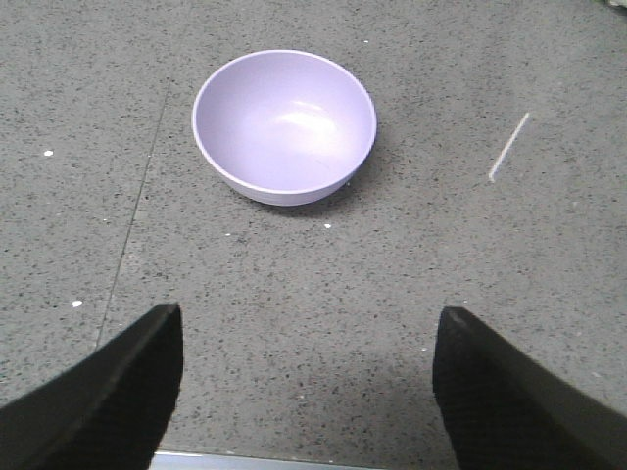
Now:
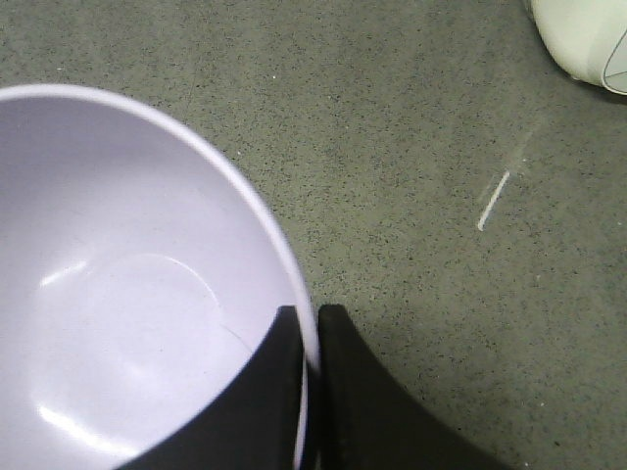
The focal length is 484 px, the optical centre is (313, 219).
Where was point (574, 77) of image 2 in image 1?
[614, 3]
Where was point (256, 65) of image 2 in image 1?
out of view
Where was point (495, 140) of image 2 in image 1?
[528, 62]
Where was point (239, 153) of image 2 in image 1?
hidden
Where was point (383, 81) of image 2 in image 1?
out of view
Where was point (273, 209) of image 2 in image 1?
hidden
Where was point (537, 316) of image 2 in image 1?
[572, 243]
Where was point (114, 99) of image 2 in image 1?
moved
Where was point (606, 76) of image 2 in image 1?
out of view
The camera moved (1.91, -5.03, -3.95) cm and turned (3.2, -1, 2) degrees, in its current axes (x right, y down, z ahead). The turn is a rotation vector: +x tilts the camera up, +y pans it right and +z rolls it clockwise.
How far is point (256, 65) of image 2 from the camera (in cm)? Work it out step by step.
Same point in image 1: out of view, so can't triangulate
Estimated depth: about 57.2 cm
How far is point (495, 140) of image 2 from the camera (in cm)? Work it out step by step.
Same point in image 1: (528, 62)
Lens distortion: small
With the camera's turn undone = (528, 62) rotated by (-3.2, 1, -2) degrees = (529, 83)
Shift in y = 83 - 140 = -57 px
Pixels from centre = 83 - 219 = -136 px
Depth = (focal length * move down - pixels from centre * move ahead) / shift = (484 * (-5.03) - (-136) * (-3.95)) / (-57) = (-2434.52 - 537.2) / (-57) = -2971.72 / (-57) = 52.1 cm
